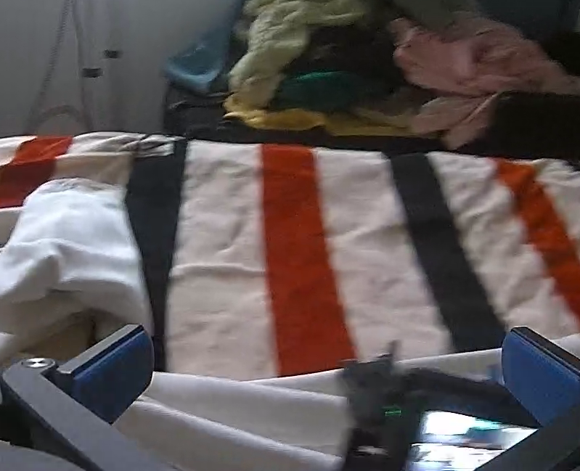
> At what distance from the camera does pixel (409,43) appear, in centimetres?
Around 147.3 centimetres
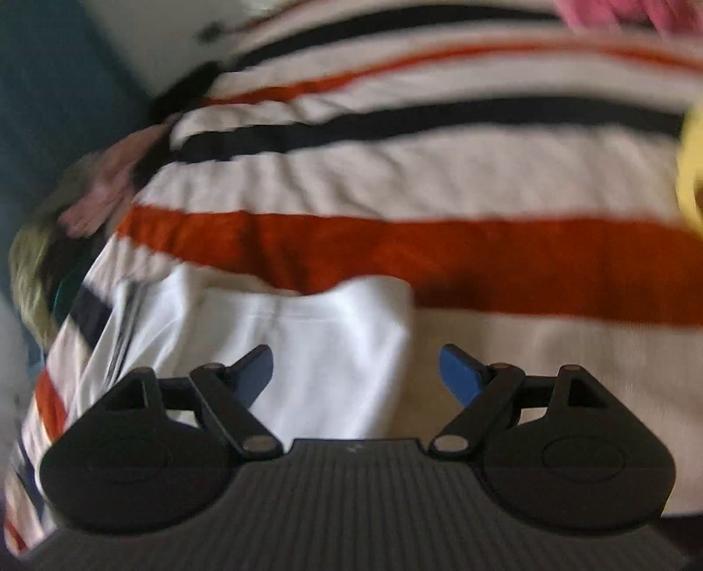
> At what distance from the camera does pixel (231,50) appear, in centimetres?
Around 116.3 centimetres
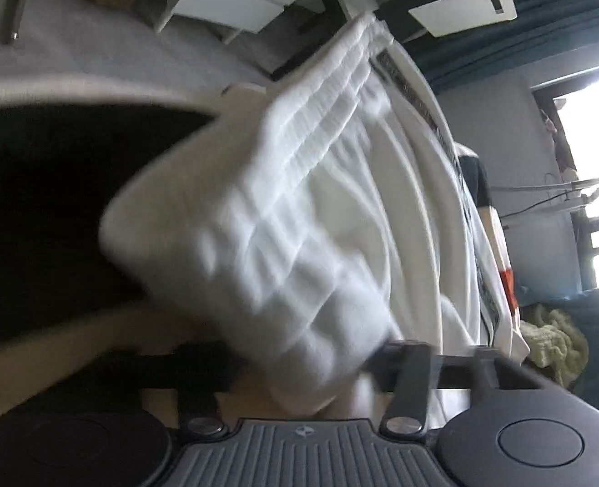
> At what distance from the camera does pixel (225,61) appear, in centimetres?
Around 101.5 centimetres
